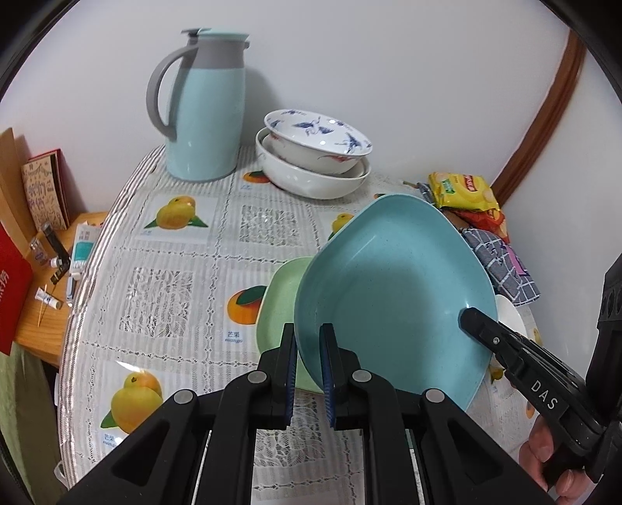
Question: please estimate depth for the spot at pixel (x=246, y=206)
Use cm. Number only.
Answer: 32.3

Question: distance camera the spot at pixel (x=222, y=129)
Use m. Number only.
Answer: 0.284

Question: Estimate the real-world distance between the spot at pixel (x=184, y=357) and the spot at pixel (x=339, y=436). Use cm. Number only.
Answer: 16.3

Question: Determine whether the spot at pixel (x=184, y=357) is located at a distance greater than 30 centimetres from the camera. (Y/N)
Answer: N

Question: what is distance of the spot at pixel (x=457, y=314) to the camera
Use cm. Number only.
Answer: 15.2

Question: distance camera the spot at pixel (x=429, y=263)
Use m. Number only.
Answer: 0.157

